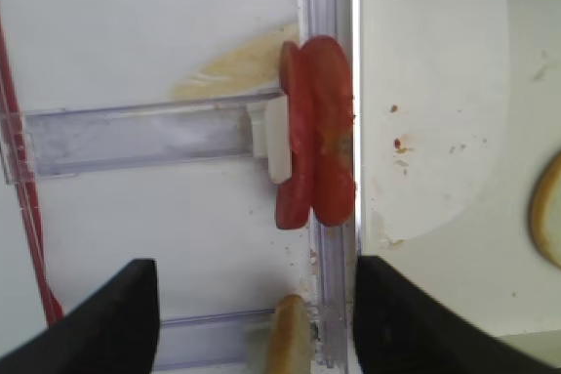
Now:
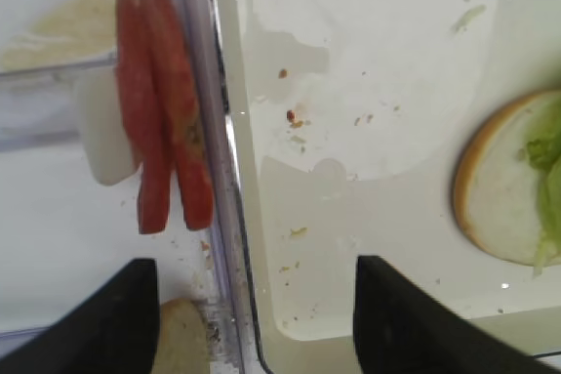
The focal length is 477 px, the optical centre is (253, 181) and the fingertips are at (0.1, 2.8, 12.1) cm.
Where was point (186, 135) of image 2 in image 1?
[339, 146]
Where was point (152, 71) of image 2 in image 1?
[313, 98]
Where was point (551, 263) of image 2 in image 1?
out of view
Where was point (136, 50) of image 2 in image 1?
[304, 82]
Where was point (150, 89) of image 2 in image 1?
[311, 111]
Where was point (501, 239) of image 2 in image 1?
out of view
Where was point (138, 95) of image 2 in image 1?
[302, 115]
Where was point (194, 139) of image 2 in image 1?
[346, 150]
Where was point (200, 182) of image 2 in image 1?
[348, 182]
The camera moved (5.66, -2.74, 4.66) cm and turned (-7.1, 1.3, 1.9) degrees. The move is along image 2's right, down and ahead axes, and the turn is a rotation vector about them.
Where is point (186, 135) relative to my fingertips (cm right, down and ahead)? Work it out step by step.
In image 1: (339, 146)
Lens distortion: small
Without the rotation = (339, 146) rotated by (7.1, -1.3, -1.9) degrees = (327, 83)
Disparity in x = 327 - 186 = 141 px
Pixels from centre = 327 - 253 = 74 px
Depth = (focal length * move right - pixels from centre * move ahead) / disparity = (477 * 5.66 - 74 * 4.66) / 141 = (2699.82 - 344.84) / 141 = 2354.98 / 141 = 16.7 cm
Right of the camera = (x - centre x) * depth / focal length = (186 - 253) * 16.7 / 477 = -2.3 cm
Down from the camera = (y - centre y) * depth / focal length = (135 - 181) * 16.7 / 477 = -1.6 cm
Offset = (right, down, depth) - fingertips = (-2.3, -1.6, 16.7) - (0.1, 2.8, 12.1) = (-2.4, -4.4, 4.6) cm
Would closing now pinch that exact spot? no
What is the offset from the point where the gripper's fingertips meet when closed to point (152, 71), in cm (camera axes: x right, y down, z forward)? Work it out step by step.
In image 1: (313, 98)
Lens distortion: small
Without the rotation = (313, 98) rotated by (7.1, -1.3, -1.9) degrees = (300, 34)
Disparity in x = 300 - 152 = 148 px
Pixels from centre = 300 - 253 = 47 px
Depth = (focal length * move right - pixels from centre * move ahead) / disparity = (477 * 5.66 - 47 * 4.66) / 148 = (2699.82 - 219.02) / 148 = 2480.8 / 148 = 16.8 cm
Right of the camera = (x - centre x) * depth / focal length = (152 - 253) * 16.8 / 477 = -3.6 cm
Down from the camera = (y - centre y) * depth / focal length = (71 - 181) * 16.8 / 477 = -3.9 cm
Offset = (right, down, depth) - fingertips = (-3.6, -3.9, 16.8) - (0.1, 2.8, 12.1) = (-3.7, -6.7, 4.7) cm
Would closing now pinch that exact spot? no
